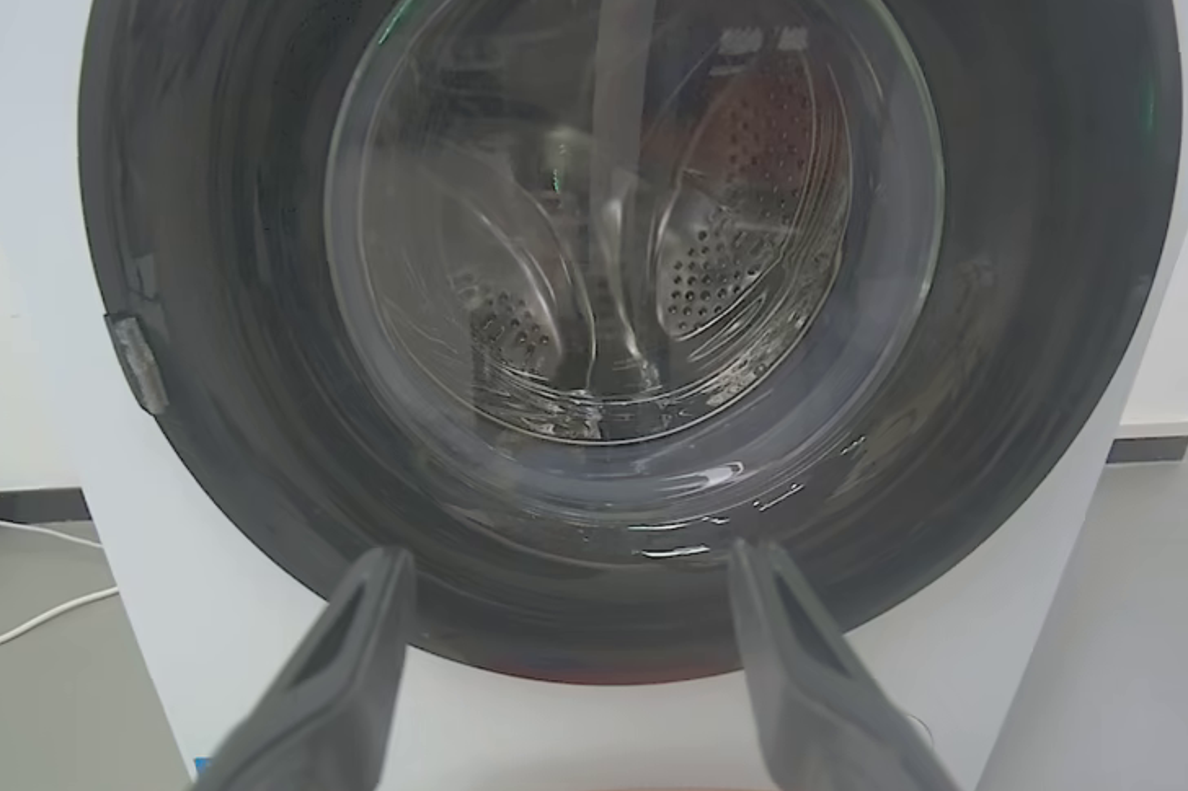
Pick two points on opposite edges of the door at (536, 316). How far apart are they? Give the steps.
Real size: about 48.7 cm
Opposite edges: (105, 316), (1138, 316)
Size in pixels = 1138 - 105 = 1033 px
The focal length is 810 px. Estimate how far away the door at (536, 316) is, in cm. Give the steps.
Depth = focal length * real size / size in pixels = 810 * 48.7 / 1033 = 38.2 cm
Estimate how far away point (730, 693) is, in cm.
56.5
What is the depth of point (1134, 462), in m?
1.23
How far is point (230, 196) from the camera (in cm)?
35.4
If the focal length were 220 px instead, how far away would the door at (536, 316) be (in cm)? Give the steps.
Depth = focal length * real size / size in pixels = 220 * 48.7 / 1033 = 10.4 cm
